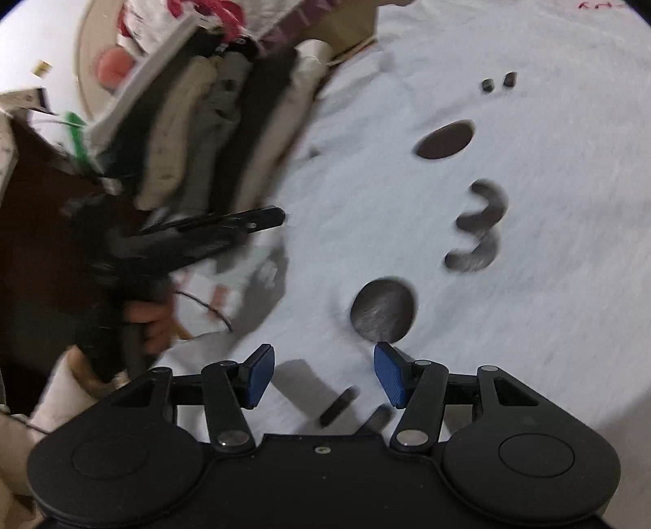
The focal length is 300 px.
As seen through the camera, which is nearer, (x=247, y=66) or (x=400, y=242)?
(x=400, y=242)

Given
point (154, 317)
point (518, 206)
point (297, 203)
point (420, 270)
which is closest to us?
point (518, 206)

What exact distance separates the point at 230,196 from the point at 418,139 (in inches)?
10.72

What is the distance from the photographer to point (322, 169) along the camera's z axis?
0.960ft

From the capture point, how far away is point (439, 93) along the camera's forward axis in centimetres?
19.6

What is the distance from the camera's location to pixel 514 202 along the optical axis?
12.6 centimetres

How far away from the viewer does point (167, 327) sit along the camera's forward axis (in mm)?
239

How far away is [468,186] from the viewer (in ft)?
0.497

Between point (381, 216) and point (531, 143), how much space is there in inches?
4.30

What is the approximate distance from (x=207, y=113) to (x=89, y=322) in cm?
30.8

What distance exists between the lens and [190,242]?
207 mm

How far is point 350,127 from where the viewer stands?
285 millimetres

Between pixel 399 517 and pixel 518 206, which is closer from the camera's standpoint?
pixel 399 517

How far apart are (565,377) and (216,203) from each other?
404mm

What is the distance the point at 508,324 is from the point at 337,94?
375 mm

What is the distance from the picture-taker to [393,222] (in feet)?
0.608

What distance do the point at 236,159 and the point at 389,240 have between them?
29.3 centimetres

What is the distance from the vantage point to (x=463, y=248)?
14.0 cm

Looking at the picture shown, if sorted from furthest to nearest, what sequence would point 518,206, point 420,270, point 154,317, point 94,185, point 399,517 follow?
point 94,185 → point 154,317 → point 420,270 → point 518,206 → point 399,517

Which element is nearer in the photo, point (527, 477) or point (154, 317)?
point (527, 477)

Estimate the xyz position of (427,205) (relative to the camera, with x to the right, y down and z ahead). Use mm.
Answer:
(62, -43, 169)

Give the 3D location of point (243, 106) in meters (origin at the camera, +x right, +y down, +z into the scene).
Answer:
(-0.113, -0.247, 0.376)

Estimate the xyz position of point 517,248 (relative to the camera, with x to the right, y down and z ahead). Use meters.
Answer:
(0.088, -0.013, 0.117)
